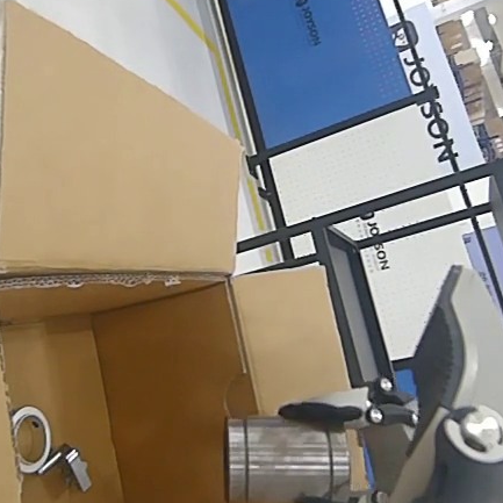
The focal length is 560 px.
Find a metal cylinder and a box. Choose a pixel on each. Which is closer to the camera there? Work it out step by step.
Metal cylinder: at (274, 461), depth ≈ 31.3 cm
Box: at (171, 346), depth ≈ 52.8 cm
Compare the depths: 31.3 < 52.8
Answer: metal cylinder
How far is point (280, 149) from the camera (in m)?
3.411
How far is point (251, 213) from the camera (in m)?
3.171
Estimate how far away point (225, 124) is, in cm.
324.2
